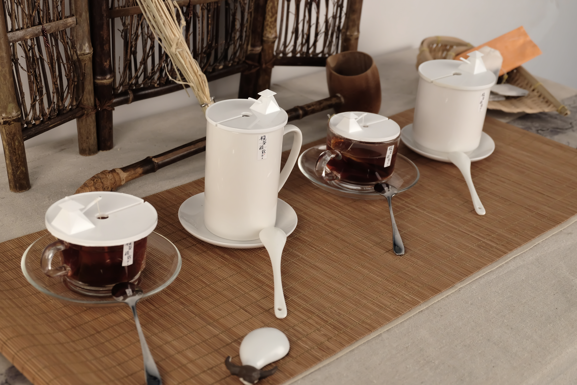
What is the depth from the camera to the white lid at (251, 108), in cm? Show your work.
Edges: (209, 123), (278, 106)
Physical size parallel to the image plane ≈ 6.8 cm
Apparent size = √((278 − 209)² + (123 − 106)²) = 71 px
Focal length ≈ 850 px
Distance from the camera = focal length × physical size ÷ apparent size = 850 × 6.8 ÷ 71 = 81.4 cm
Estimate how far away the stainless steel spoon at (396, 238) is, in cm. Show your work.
Edges: (382, 182), (404, 253)
Physical size parallel to the image plane ≈ 7.9 cm
Apparent size = √((404 − 382)² + (253 − 182)²) = 74 px
Distance from the camera = focal length × physical size ÷ apparent size = 850 × 7.9 ÷ 74 = 90.7 cm
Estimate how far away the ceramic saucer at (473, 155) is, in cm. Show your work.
Edges: (400, 137), (494, 148)
Physical size parallel to the image plane ≈ 12.3 cm
Apparent size = √((494 − 400)² + (148 − 137)²) = 95 px
Distance from the camera = focal length × physical size ÷ apparent size = 850 × 12.3 ÷ 95 = 110.1 cm
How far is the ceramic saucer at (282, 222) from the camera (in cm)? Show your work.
Edges: (178, 216), (296, 225)
Physical size parallel to the image plane ≈ 12.2 cm
Apparent size = √((296 − 178)² + (225 − 216)²) = 118 px
Distance from the camera = focal length × physical size ÷ apparent size = 850 × 12.2 ÷ 118 = 87.9 cm
